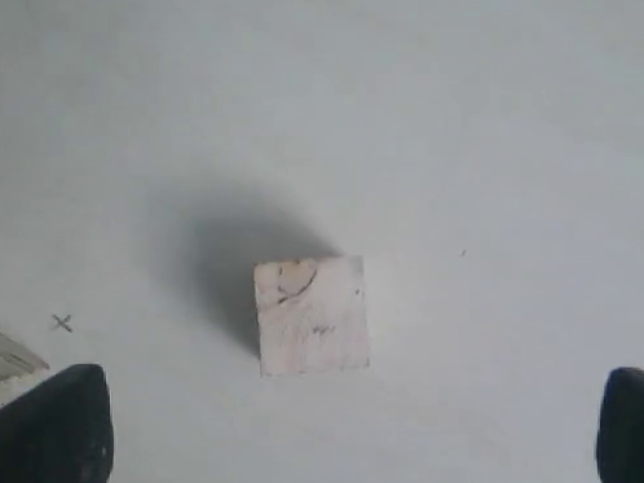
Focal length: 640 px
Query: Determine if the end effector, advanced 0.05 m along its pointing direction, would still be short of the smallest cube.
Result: Yep.
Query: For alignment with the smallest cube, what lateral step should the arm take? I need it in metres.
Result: Left 0.013 m.
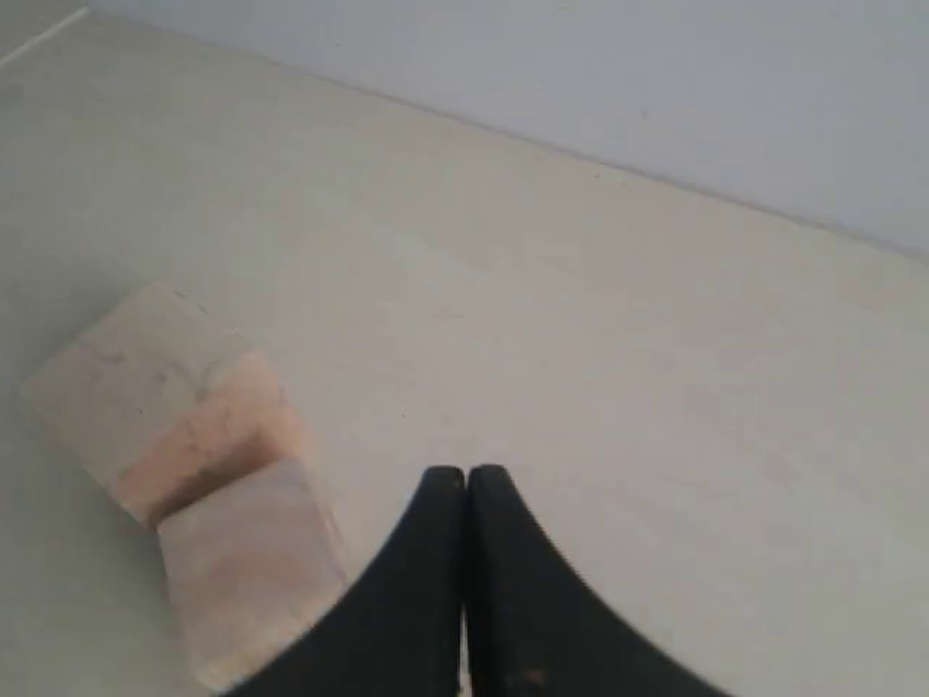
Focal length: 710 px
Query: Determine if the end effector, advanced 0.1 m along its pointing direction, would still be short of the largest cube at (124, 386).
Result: Yep.
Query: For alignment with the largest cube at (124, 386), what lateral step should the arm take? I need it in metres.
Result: Left 0.140 m.
